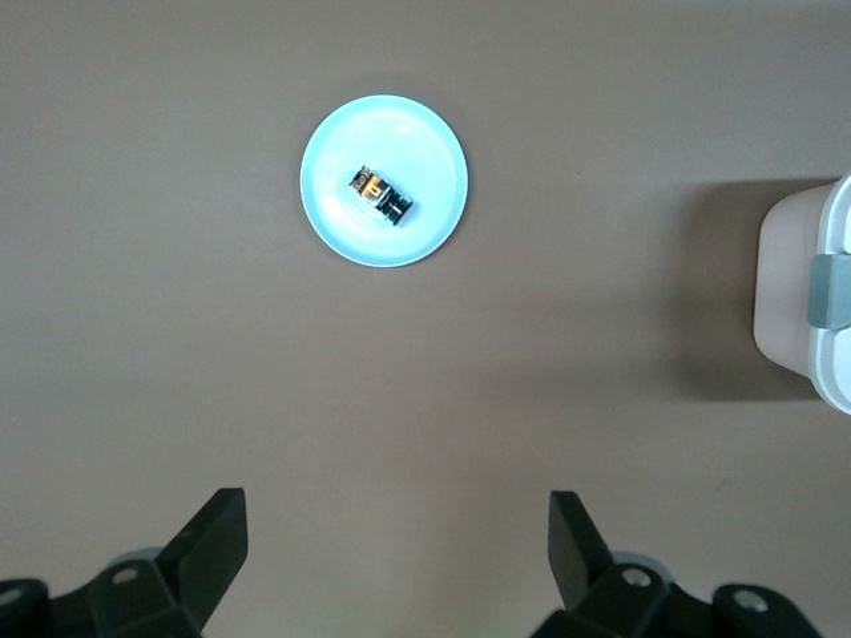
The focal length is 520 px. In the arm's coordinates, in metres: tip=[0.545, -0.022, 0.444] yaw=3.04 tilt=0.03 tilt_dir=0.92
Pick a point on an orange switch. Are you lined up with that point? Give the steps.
Orange switch: pixel (380, 196)
Where the gripper would land: (427, 334)
Offset right in the image ≈ -0.045 m
Offset up in the image ≈ 0.155 m
Image right, in the arm's axes = (cos(yaw), sin(yaw)) = (cos(3.04), sin(3.04)) = (-0.995, 0.101)
Image up, in the arm's axes = (-sin(yaw), cos(yaw)) = (-0.101, -0.995)
Move = offset right × image right + offset up × image up = -0.045 × (-0.995, 0.101) + 0.155 × (-0.101, -0.995) = (0.029, -0.159) m
Target = tip + move = (0.545, -0.022) + (0.029, -0.159) = (0.574, -0.181) m
Length of the move = √(0.029² + (-0.159)²) = 0.162 m
Lined up (within 0.02 m)? 0.162 ≥ 0.02, so no
